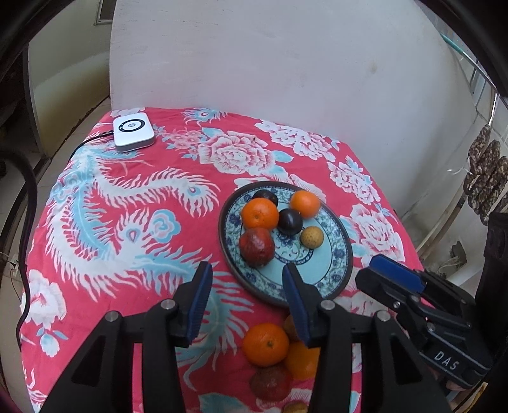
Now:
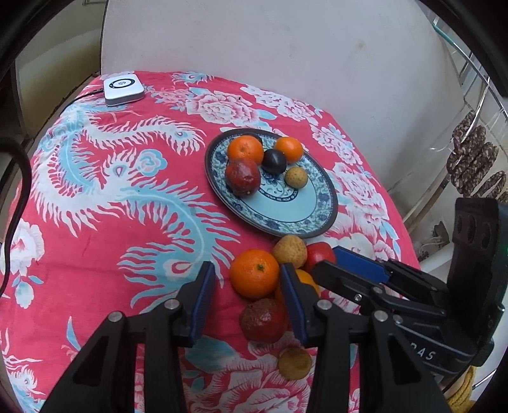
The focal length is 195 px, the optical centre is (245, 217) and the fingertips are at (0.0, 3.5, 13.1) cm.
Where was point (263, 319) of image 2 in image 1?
[269, 386]
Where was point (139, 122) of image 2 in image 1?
[150, 176]
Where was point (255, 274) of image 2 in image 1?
[265, 350]
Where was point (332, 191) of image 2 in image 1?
[348, 246]
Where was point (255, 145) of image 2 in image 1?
[270, 210]
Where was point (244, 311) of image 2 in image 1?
[254, 376]
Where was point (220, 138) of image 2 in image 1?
[234, 197]
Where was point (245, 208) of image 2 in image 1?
[259, 277]
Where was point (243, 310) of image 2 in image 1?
[253, 376]
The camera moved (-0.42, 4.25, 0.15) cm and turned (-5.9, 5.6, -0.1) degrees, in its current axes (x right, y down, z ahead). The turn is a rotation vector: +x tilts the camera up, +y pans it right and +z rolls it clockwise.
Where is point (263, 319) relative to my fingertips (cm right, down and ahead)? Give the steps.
Match in image 1: (269, 386)
Lens distortion: too large to triangulate
Depth ≈ 10.2 cm
Right of the camera ≈ 1.0 cm
Down from the camera ≈ 6.0 cm
Offset = (right, down, depth) - fingertips = (1.0, 6.0, 10.2) - (0.0, 3.5, 13.1) = (1.0, 2.5, -2.9) cm
Between the fingers? maybe
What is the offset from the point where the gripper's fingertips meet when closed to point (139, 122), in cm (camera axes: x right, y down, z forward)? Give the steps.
Match in image 1: (150, 176)
Lens distortion: too large to triangulate
Depth ≈ 18.3 cm
Right of the camera ≈ -12.4 cm
Down from the camera ≈ -11.0 cm
Offset = (right, down, depth) - fingertips = (-12.4, -11.0, 18.3) - (0.0, 3.5, 13.1) = (-12.4, -14.5, 5.2) cm
Between the fingers? no
